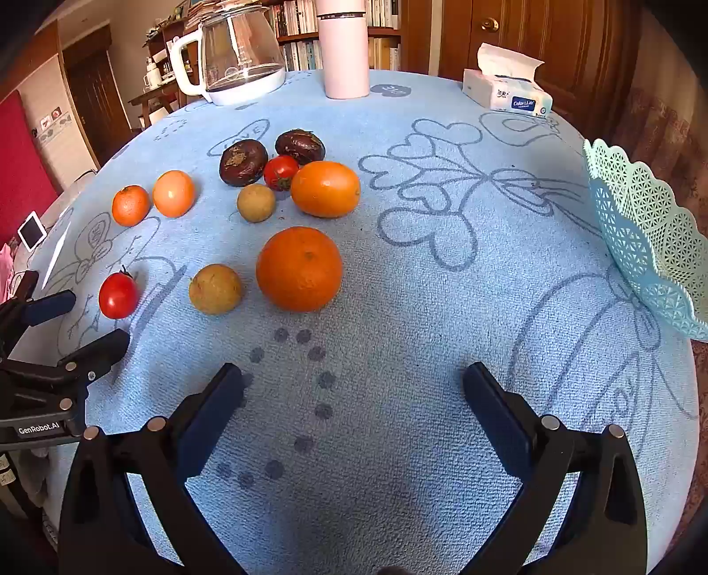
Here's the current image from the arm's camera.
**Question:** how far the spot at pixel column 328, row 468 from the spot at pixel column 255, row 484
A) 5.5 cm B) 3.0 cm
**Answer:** B

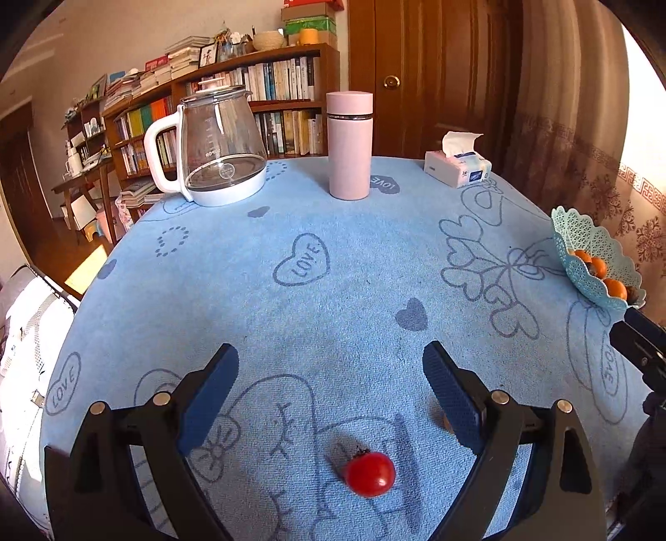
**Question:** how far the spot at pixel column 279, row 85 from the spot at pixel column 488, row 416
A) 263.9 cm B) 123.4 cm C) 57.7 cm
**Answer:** B

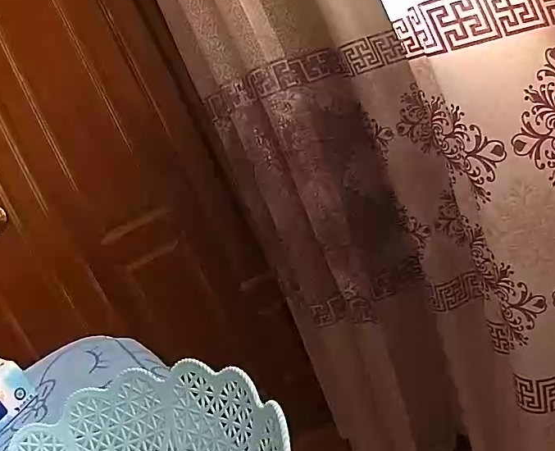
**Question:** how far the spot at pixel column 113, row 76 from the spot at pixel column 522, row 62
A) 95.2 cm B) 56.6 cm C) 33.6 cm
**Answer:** A

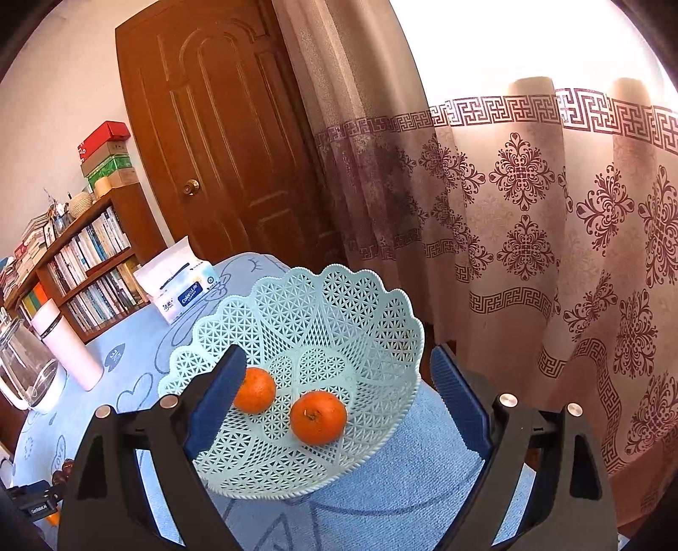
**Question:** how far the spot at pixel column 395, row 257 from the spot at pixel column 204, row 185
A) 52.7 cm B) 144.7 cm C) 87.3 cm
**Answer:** C

